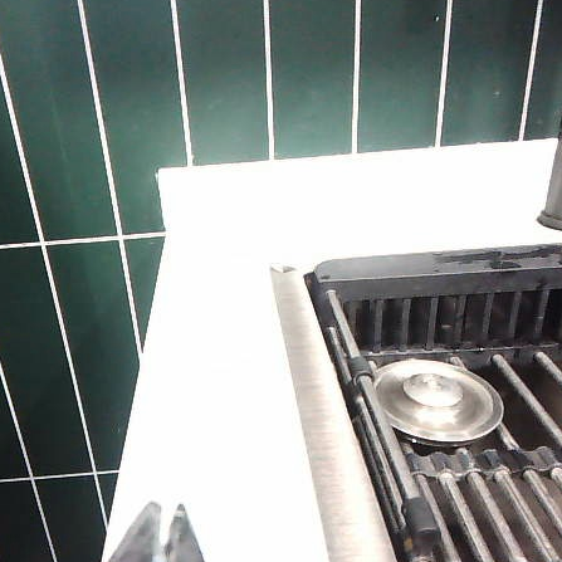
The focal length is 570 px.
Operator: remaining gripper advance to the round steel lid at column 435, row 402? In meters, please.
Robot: ~0.225 meters
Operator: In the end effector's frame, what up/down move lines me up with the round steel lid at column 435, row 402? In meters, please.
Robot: 0.160 meters down
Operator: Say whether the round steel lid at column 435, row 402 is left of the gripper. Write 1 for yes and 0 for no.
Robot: 0
